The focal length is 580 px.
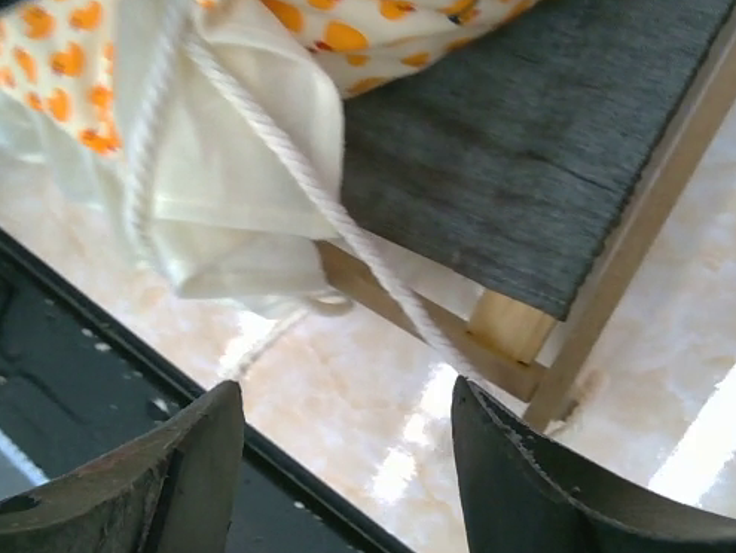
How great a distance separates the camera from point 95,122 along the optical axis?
0.28m

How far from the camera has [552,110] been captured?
0.767 ft

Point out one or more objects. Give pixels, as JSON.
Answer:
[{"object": "white cord", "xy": [333, 205]}]

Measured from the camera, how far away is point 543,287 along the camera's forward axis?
0.23m

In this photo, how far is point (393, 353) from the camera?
334 millimetres

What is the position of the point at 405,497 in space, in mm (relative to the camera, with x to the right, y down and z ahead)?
(21, 127, 327)

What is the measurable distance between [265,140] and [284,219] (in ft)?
0.08

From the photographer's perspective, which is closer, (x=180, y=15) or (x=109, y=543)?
(x=109, y=543)

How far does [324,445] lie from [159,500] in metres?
0.27

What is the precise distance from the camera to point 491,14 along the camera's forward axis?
211 millimetres

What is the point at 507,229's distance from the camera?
0.23m

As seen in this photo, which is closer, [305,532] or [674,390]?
[674,390]

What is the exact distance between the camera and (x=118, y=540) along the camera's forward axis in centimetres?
6.9

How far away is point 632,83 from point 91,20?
0.768 ft

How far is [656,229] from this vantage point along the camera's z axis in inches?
7.34

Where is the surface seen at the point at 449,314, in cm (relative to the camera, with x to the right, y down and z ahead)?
(3.6, 1.7, 25.4)

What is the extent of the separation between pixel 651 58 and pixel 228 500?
0.682 feet
